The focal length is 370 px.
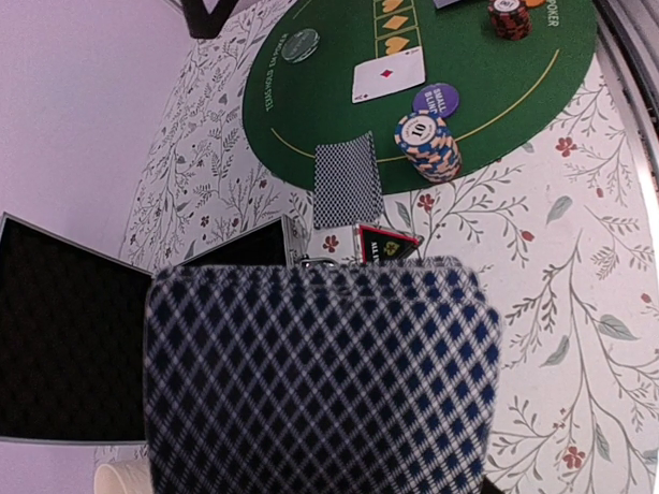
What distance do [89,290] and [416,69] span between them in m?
0.420

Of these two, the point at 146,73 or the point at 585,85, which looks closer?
the point at 585,85

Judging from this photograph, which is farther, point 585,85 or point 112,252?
point 112,252

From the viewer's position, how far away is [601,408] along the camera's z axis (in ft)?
0.603

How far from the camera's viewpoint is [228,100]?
0.527m

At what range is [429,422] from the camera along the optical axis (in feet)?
0.160

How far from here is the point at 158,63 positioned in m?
0.640

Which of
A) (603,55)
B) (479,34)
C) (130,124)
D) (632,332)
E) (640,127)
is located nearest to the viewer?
(632,332)

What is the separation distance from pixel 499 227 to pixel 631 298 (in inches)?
4.61

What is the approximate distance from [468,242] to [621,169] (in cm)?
14.4

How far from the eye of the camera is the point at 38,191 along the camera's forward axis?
438mm

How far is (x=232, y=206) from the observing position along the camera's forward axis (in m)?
0.433

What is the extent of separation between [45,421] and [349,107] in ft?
1.450

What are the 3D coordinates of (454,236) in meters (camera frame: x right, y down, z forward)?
(0.100, -0.008, 0.281)

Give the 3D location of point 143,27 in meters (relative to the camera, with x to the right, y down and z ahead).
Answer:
(-0.388, -0.454, 0.598)

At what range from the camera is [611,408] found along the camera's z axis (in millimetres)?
180

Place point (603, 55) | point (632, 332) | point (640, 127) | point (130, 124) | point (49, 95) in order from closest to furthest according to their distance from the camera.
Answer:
point (632, 332), point (640, 127), point (603, 55), point (49, 95), point (130, 124)

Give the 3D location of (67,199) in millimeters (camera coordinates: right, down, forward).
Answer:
(-423, -75, 483)

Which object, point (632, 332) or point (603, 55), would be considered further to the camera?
point (603, 55)

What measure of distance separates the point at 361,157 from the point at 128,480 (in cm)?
40.5

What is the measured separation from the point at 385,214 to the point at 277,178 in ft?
0.480

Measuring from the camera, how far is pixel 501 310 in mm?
244

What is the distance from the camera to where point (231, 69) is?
56.0cm
